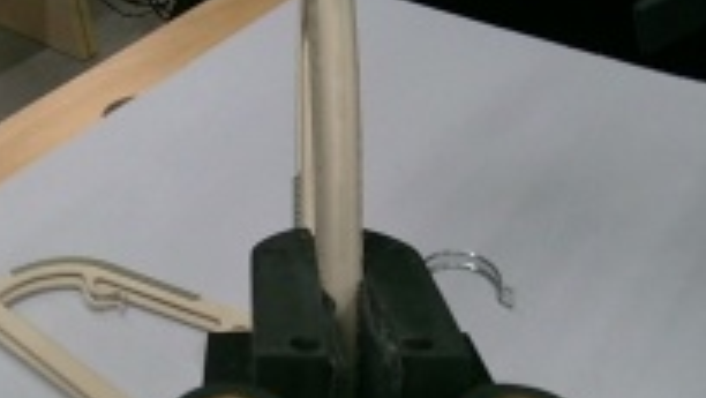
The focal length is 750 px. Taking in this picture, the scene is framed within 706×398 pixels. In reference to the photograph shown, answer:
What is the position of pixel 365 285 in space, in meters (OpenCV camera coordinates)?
(0.001, 0.011, 0.092)

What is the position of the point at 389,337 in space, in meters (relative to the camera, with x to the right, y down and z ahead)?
(0.004, 0.015, 0.081)

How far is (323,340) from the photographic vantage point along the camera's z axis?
0.258ft

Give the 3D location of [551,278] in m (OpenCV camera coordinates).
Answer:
(0.112, 0.046, 0.449)

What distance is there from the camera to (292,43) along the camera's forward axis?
2.143 feet

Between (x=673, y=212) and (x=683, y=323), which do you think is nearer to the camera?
(x=683, y=323)

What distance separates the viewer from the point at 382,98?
1.934 ft

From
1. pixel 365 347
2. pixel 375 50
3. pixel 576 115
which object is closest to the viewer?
pixel 365 347

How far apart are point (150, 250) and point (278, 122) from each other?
15.5cm

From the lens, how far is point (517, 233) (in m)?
0.48

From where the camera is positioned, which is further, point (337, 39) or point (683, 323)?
point (683, 323)

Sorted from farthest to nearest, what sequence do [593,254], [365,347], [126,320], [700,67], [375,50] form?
[700,67], [375,50], [593,254], [126,320], [365,347]

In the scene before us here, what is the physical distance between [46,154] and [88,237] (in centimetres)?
13.6

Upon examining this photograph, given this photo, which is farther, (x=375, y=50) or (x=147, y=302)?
(x=375, y=50)

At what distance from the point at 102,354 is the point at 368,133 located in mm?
255

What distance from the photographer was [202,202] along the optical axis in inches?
19.45

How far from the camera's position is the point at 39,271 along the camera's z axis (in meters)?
0.43

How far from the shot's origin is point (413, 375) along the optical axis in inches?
3.02

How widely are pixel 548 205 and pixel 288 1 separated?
34.0 cm

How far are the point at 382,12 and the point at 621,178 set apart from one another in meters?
0.28

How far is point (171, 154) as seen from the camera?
0.53 m

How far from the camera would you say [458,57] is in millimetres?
635

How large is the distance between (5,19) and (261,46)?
1559mm
